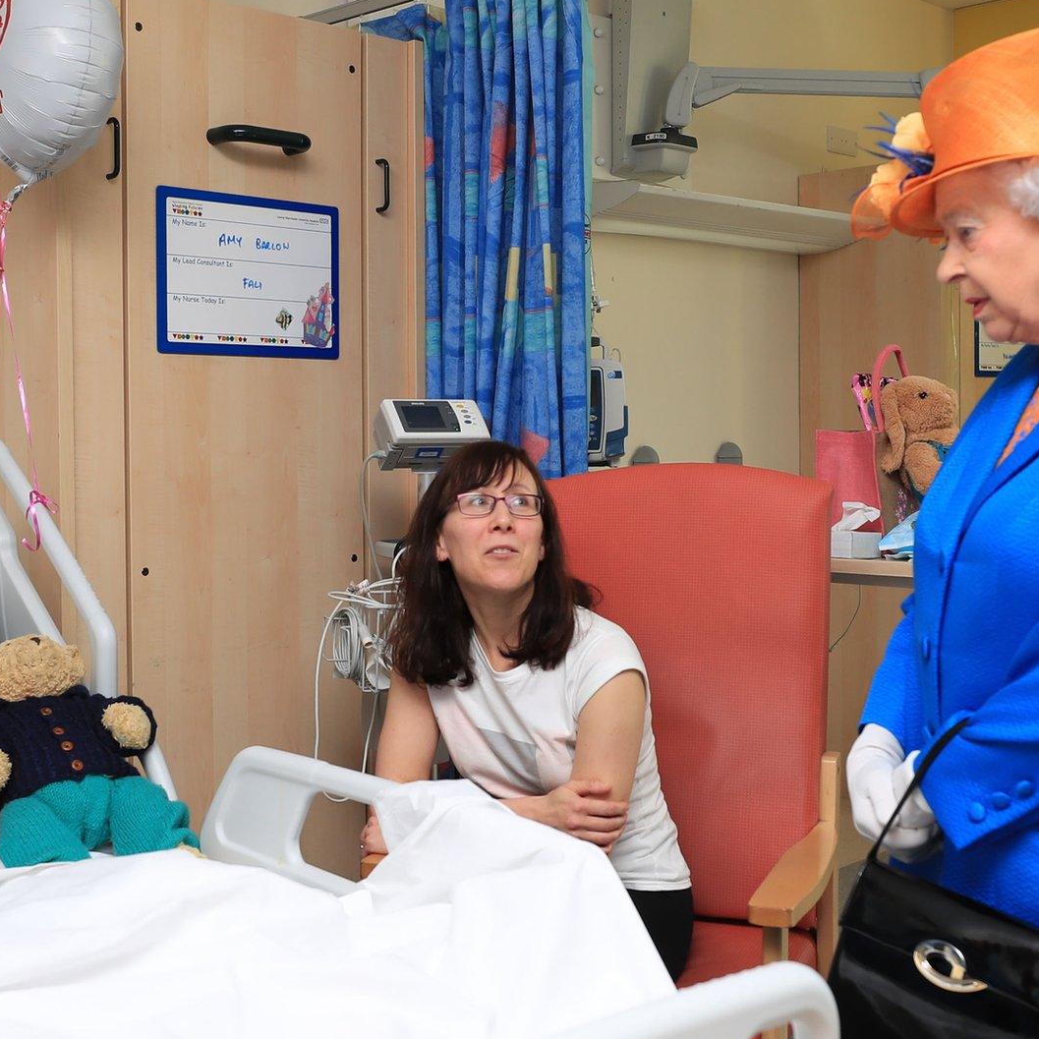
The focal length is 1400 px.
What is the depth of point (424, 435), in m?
2.713
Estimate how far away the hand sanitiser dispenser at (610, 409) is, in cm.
329.7
